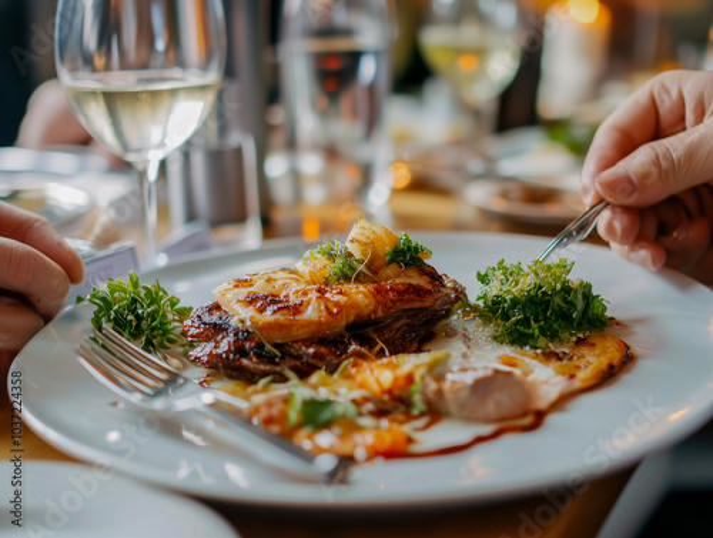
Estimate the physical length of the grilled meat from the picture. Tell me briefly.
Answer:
Roughly 0.119 m.
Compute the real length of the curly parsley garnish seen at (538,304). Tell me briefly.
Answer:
0.059 m.
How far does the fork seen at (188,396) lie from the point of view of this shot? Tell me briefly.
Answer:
0.432 m.
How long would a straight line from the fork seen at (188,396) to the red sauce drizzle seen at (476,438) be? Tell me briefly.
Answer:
Around 0.112 m, point to point.
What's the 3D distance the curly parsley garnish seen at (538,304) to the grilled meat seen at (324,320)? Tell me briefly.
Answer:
roughly 0.100 m
